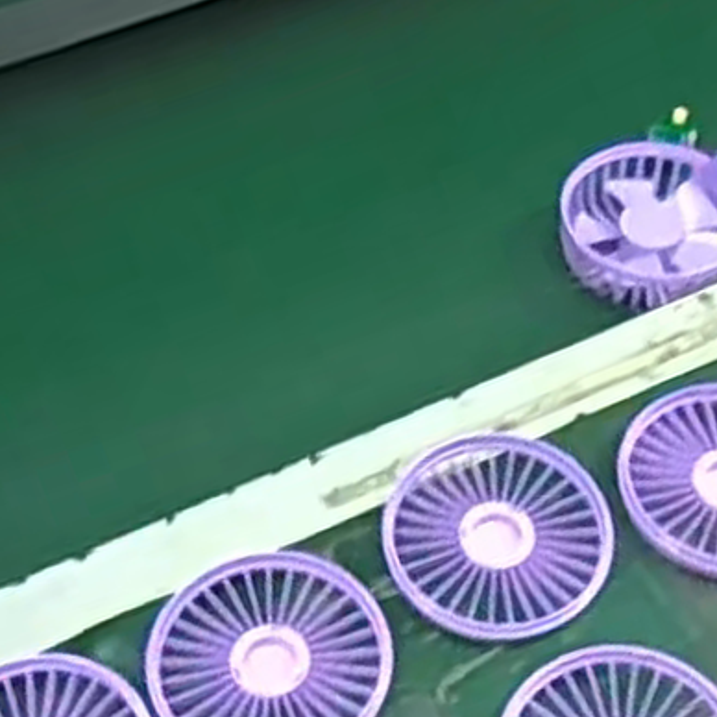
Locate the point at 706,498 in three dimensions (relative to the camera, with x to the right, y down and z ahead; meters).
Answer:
(0.139, 0.056, 0.518)

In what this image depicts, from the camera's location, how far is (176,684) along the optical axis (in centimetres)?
47.0

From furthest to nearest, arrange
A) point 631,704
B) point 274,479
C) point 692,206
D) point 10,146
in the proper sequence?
point 10,146 > point 692,206 > point 274,479 > point 631,704

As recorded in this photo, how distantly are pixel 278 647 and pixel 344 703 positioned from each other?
33 millimetres

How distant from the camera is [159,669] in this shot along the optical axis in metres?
0.474

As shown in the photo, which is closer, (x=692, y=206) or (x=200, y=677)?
(x=200, y=677)

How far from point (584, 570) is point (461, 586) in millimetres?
49

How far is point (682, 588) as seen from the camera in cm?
50.3

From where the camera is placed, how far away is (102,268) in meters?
0.966

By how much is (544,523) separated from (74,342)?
1.714 feet

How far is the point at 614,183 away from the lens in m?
0.663

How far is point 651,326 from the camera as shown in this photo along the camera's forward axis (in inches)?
23.77

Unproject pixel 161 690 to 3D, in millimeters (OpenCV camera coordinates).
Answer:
(-71, 120, 468)

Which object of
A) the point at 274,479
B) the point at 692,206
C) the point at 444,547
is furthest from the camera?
the point at 692,206

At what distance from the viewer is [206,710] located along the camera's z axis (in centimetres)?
46.3

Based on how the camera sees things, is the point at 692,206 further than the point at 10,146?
No

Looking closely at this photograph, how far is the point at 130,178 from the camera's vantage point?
967 millimetres

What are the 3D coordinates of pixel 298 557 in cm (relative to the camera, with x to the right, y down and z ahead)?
(-2.3, 7.7, 50.5)

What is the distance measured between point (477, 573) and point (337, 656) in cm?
6.4

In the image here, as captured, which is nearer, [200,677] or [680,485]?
[200,677]

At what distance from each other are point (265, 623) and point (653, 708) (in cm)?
14.6

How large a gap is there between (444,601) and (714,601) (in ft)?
0.347

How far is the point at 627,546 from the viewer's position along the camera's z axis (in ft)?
1.687
